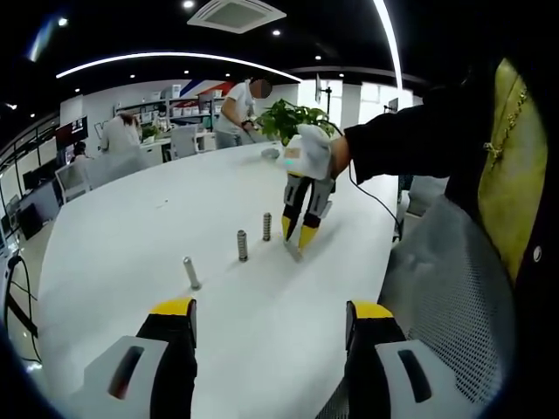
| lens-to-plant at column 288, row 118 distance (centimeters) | 76 |
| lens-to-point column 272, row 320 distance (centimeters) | 21 |
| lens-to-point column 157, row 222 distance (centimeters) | 40 |
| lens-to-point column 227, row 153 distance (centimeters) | 117 |
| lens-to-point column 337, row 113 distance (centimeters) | 469 |
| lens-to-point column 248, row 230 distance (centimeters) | 39 |
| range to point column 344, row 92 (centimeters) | 431 |
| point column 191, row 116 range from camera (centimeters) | 444 |
